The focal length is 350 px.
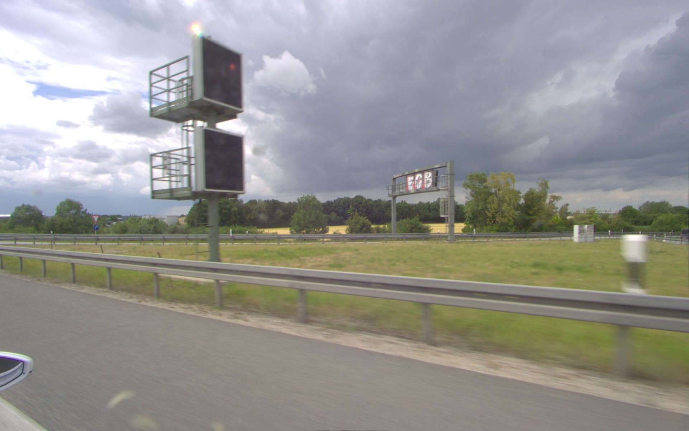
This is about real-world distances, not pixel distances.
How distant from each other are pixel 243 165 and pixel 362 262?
7.14 metres

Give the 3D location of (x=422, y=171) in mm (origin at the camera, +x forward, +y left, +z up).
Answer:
(38421, -8405, 5303)

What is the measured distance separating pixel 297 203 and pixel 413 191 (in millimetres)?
16371

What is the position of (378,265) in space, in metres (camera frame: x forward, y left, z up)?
(14.30, -1.35, -1.68)

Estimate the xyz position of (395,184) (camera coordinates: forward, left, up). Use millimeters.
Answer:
(42242, -6057, 4294)

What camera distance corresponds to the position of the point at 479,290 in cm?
868

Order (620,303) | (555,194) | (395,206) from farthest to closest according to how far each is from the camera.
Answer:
(555,194)
(395,206)
(620,303)

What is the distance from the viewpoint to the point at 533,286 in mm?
9444

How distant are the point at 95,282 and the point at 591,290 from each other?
42.0ft

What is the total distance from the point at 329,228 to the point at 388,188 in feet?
30.4

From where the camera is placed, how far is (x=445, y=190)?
33.9 meters

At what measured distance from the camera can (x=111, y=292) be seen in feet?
26.8

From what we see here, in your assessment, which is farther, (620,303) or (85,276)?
(85,276)

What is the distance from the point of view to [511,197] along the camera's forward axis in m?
52.7

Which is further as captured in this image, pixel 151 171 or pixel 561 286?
pixel 151 171

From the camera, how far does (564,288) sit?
29.7ft

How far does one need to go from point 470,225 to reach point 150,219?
49.1 meters

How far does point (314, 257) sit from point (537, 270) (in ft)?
34.2

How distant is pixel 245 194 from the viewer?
10.1 m

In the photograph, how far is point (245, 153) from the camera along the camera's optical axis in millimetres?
10082

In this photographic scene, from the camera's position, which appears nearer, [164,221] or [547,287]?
[547,287]

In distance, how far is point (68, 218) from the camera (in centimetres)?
4643

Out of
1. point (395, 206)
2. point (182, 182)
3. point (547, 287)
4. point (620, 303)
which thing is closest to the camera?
point (620, 303)
